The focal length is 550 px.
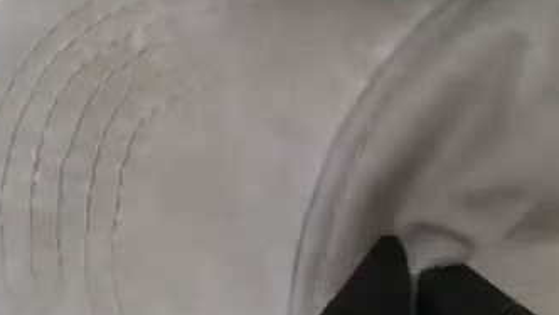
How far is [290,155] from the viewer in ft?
0.402

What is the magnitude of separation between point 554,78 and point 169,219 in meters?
0.091

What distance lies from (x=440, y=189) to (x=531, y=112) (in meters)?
0.024

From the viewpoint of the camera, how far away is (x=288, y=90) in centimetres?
11.9

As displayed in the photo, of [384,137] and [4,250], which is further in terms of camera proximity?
[4,250]

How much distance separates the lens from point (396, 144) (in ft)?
0.363

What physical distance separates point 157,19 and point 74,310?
0.075 metres

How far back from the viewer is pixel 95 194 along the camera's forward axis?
5.26 inches

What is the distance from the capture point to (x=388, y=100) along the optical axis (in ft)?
0.367

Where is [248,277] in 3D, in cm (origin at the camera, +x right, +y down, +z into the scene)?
(-0.7, 2.9, 13.2)

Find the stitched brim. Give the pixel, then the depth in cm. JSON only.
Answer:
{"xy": [68, 165], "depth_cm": 13.2}

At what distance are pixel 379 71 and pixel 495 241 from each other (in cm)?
4.5

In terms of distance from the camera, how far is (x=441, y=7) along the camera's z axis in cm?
10.7

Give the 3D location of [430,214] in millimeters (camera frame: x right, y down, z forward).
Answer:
(32, 12, 112)

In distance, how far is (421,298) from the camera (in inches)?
3.17

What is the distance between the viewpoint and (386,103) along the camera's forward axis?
0.368ft

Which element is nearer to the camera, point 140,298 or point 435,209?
point 435,209
